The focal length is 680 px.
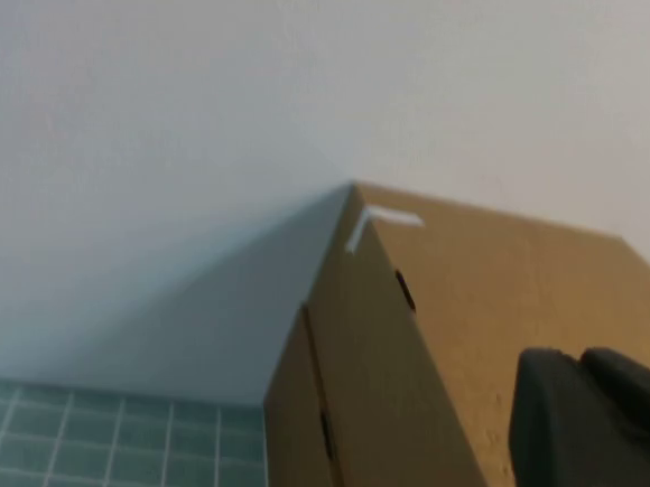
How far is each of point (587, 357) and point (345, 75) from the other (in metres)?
0.447

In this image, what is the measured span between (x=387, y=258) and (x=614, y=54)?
0.252m

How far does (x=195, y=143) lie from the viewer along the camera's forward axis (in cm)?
55.3

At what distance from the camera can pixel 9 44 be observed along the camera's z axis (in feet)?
1.619

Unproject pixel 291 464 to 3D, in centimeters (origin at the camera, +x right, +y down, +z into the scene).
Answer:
(-2.9, 19.3, 59.5)

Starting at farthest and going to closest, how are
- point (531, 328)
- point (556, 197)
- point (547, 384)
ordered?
point (556, 197) > point (531, 328) > point (547, 384)

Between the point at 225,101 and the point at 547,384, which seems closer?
the point at 547,384

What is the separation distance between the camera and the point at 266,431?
0.705 meters

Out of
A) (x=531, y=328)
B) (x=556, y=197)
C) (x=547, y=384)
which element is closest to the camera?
(x=547, y=384)

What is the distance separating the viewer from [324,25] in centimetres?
50.8

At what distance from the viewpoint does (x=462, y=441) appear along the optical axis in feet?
1.105

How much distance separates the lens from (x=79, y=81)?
0.514 meters

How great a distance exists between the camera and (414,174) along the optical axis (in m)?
0.589

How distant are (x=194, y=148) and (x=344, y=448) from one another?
263 millimetres

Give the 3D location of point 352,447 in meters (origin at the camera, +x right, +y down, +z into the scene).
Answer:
(0.019, 0.141, 0.469)

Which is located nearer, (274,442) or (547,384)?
(547,384)

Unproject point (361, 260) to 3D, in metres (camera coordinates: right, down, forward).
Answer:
(0.029, 0.013, 0.535)

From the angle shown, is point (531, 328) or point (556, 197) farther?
point (556, 197)

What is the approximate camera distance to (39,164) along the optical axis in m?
0.548

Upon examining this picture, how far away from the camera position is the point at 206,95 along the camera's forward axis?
53.0cm

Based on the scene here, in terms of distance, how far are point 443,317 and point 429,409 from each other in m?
0.072

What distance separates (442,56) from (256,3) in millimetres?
147

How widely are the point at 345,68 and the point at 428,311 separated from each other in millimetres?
210
